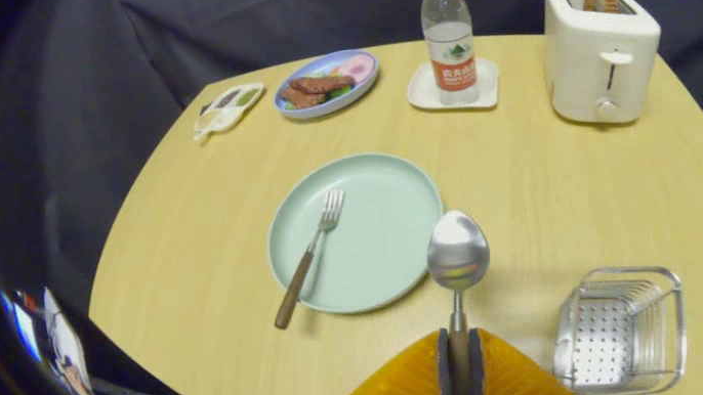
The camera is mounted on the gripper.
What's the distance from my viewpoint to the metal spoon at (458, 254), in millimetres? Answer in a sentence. It's roughly 150 millimetres from the lens.
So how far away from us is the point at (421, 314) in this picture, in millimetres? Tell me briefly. About 292 millimetres.
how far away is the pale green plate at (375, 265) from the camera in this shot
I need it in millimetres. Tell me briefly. Depth: 342 millimetres.
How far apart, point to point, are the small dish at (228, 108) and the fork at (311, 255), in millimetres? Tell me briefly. Just about 504 millimetres.
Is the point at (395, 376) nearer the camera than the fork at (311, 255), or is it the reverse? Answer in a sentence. The point at (395, 376) is in front.
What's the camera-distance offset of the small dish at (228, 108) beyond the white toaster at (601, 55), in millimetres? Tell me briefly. by 440 millimetres
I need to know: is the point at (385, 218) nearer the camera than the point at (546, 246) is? no
